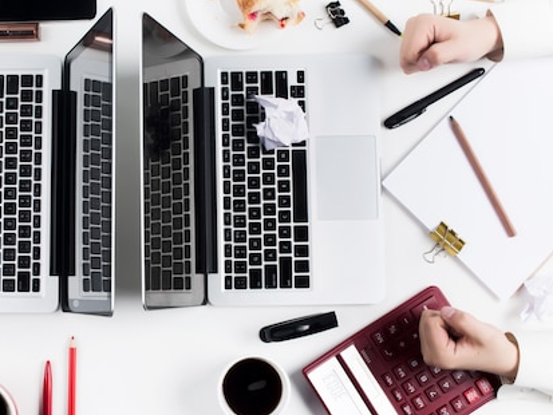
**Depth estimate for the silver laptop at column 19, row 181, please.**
1.30 metres.

